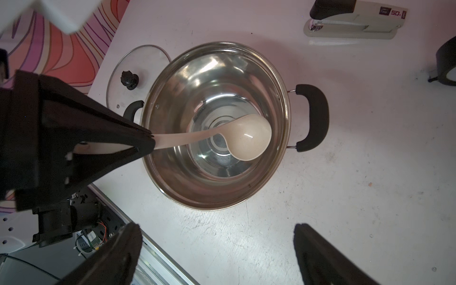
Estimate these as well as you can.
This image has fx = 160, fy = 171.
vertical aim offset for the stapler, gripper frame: Up 14.4cm.
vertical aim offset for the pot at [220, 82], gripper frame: Up 4.1cm.
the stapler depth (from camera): 28.5cm.
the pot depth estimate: 34.9cm.
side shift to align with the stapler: Right 23.4cm.
